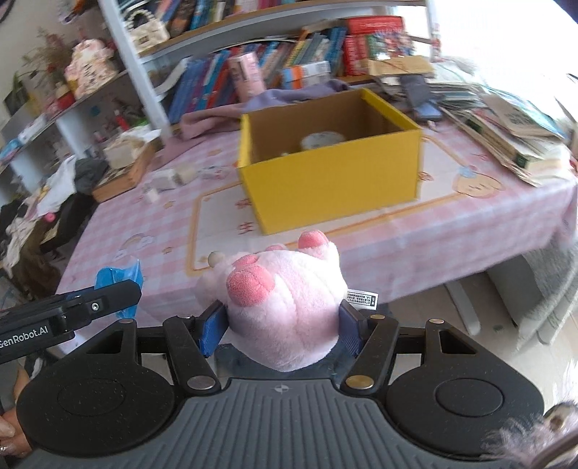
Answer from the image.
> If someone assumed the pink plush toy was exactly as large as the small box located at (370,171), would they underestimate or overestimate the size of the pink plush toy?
overestimate
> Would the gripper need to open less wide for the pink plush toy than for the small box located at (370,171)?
yes
